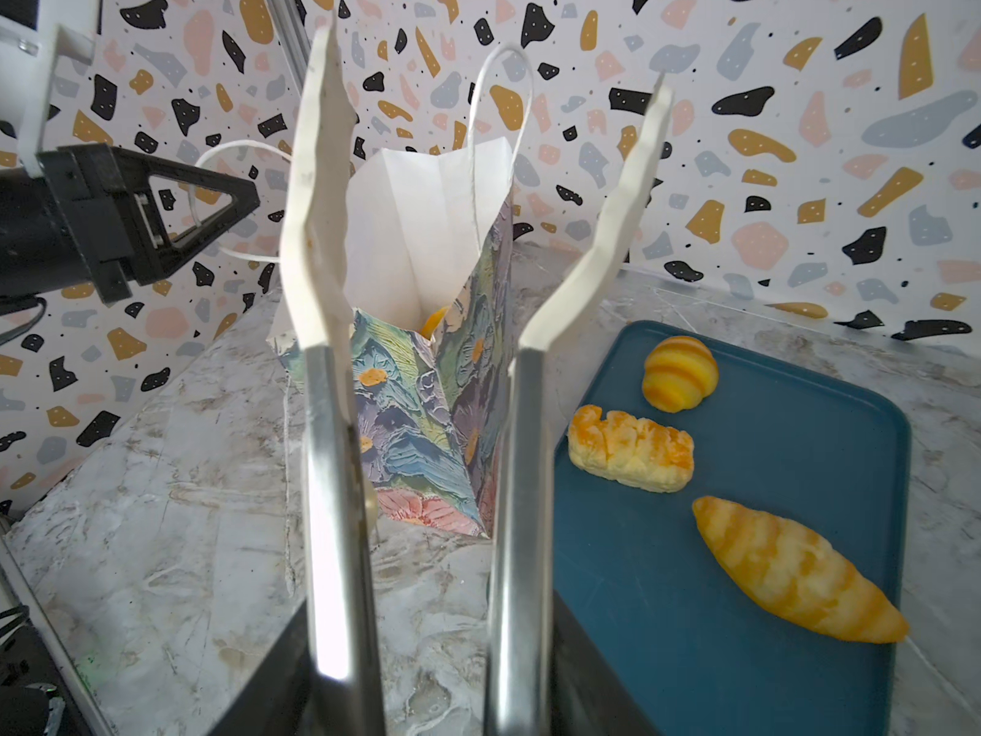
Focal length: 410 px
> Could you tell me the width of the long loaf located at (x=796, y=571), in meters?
Around 0.067 m, I'd say.
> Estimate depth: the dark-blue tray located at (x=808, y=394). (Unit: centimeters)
Depth: 43.2 cm.
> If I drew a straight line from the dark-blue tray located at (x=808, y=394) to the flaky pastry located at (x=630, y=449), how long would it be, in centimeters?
roughly 22.1 cm
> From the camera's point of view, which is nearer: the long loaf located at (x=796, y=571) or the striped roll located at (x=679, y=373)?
It's the long loaf.
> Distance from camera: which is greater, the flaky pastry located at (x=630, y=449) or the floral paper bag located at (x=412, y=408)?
My answer is the flaky pastry.
